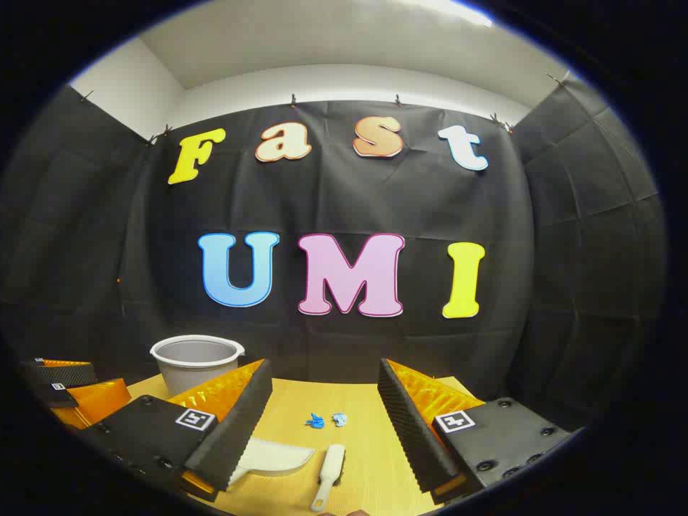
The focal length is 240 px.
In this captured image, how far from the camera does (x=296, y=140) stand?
86.6cm

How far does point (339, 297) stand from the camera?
31.01 inches

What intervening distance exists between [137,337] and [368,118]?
5.260ft

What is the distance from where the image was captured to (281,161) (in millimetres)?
848

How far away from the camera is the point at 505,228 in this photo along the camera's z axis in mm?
814

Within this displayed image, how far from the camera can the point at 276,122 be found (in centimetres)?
87.9

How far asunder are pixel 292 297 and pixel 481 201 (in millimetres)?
891

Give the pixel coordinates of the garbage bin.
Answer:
(196,362)

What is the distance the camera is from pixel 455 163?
2.776 feet

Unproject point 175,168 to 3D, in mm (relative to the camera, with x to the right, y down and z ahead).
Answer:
(-862, -542, 867)

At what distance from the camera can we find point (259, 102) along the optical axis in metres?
0.940

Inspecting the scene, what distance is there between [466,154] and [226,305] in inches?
50.67

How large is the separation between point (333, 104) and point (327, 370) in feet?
4.403

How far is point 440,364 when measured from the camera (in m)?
0.769

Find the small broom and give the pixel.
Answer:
[329,472]

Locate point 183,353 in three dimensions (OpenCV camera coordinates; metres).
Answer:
(-0.413, 0.283, 0.438)

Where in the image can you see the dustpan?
(272, 456)
